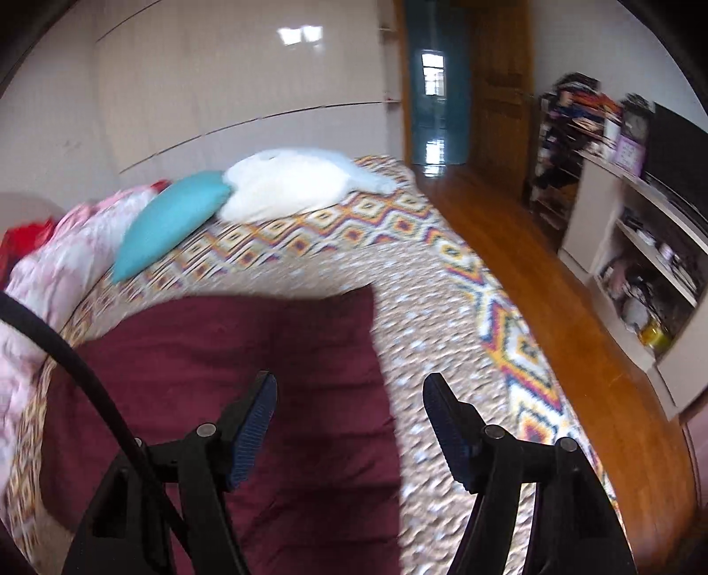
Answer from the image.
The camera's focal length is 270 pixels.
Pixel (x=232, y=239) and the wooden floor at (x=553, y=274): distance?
61.9 inches

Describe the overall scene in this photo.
A bedroom is seen from above a bed covered with a patterned textile and a maroon cloth, with pillows and pink-and-white bedding toward the far side and left. To the right, a cluttered pale cabinet and shelves stand along the wall, and an open doorway leads to another area. Two black gripper fingers reach in from the bottom of the view.

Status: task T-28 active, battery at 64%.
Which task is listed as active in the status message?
The active task is T-28.

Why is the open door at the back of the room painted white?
The open door isn't white; it is brown.

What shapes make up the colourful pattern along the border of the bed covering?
Diamonds

